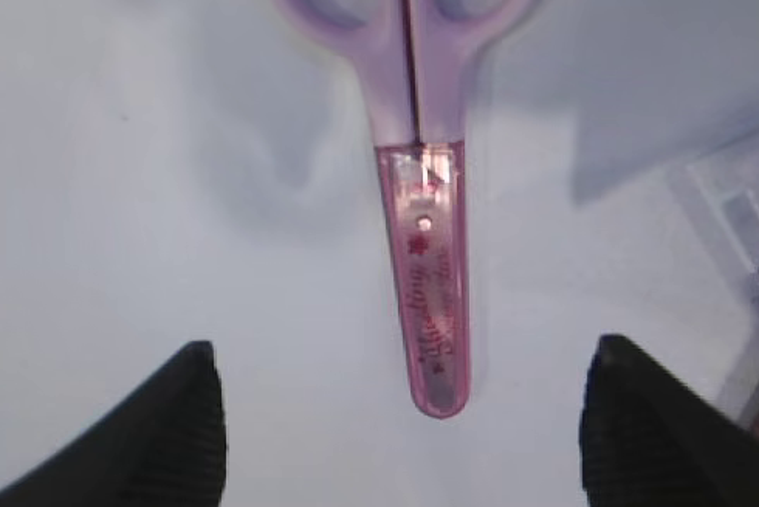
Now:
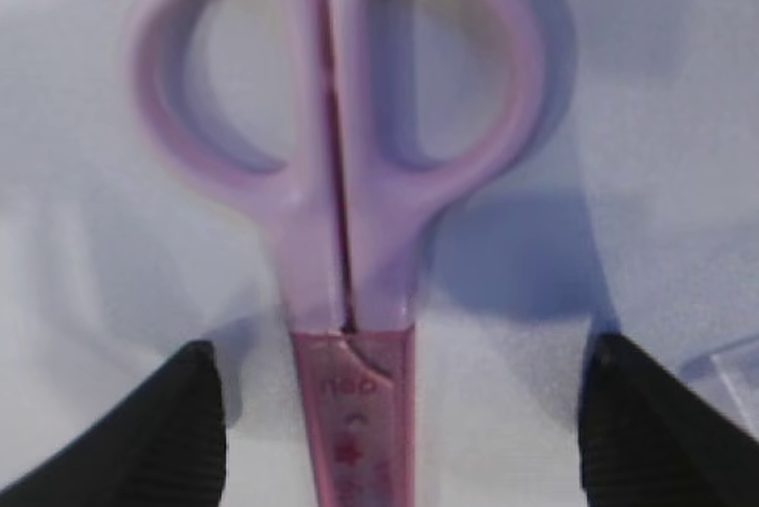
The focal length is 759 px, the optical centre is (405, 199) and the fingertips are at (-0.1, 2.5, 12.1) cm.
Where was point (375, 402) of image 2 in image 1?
[438, 202]
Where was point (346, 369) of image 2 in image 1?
[415, 176]
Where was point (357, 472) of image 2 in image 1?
[425, 261]
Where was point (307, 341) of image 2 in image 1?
[387, 153]
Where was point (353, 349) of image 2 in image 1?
[421, 159]
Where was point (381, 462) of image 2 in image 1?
[443, 252]
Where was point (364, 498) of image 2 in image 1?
[431, 284]
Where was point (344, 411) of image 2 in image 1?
[415, 212]
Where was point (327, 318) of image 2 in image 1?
[401, 135]
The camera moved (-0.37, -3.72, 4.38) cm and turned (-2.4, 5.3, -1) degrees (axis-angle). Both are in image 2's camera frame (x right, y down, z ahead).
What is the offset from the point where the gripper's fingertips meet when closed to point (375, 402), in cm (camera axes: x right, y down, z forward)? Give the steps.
In image 1: (438, 202)
Lens distortion: small
With the camera's turn undone = (438, 202) rotated by (2.4, -5.3, 1) degrees = (368, 170)
Disparity in y = 170 − 402 = -232 px
Pixels from centre = 170 − 199 = -29 px
Depth = (focal length × move down − pixels from centre × move ahead) / disparity = (759 × (-3.72) − (-29) × 4.38) / (-232) = (-2823.48 − (-127.02)) / (-232) = -2696.46 / (-232) = 11.6 cm
Right of the camera = (x − centre x) × depth / focal length = (375 − 405) × 11.6 / 759 = -0.5 cm
Down from the camera = (y − centre y) × depth / focal length = (402 − 199) × 11.6 / 759 = 3.1 cm
From the fingertips = (right, down, depth) − fingertips = (-0.5, 3.1, 11.6) − (-0.1, 2.5, 12.1) = (-0.4, 0.6, -0.5) cm
Between the fingers? yes
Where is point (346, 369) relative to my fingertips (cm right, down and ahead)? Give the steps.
In image 1: (415, 176)
Lens distortion: small
With the camera's turn undone = (415, 176) rotated by (2.4, -5.3, 1) degrees = (345, 144)
Disparity in y = 144 − 369 = -225 px
Pixels from centre = 144 − 199 = -55 px
Depth = (focal length × move down − pixels from centre × move ahead) / disparity = (759 × (-3.72) − (-55) × 4.38) / (-225) = (-2823.48 − (-240.9)) / (-225) = -2582.58 / (-225) = 11.5 cm
Right of the camera = (x − centre x) × depth / focal length = (346 − 405) × 11.5 / 759 = -0.9 cm
Down from the camera = (y − centre y) × depth / focal length = (369 − 199) × 11.5 / 759 = 2.6 cm
From the fingertips = (right, down, depth) − fingertips = (-0.9, 2.6, 11.5) − (-0.1, 2.5, 12.1) = (-0.8, 0.1, -0.6) cm
Between the fingers? yes
